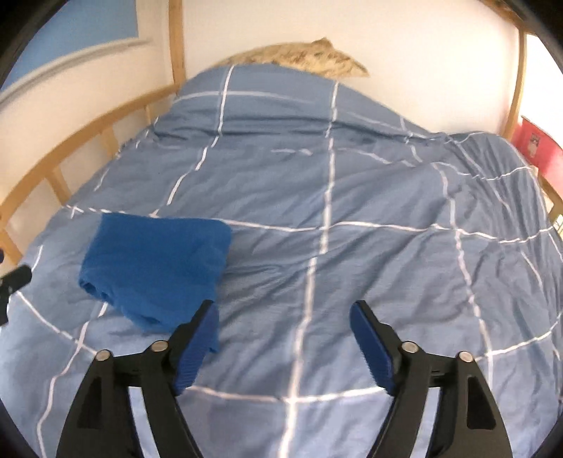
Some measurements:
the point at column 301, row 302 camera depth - 28.8 centimeters
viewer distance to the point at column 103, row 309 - 24.3 centimeters
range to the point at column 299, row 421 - 17.9 centimeters
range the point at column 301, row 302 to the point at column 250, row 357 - 10.1 centimeters
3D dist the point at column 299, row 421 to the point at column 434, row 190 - 52.7 centimeters
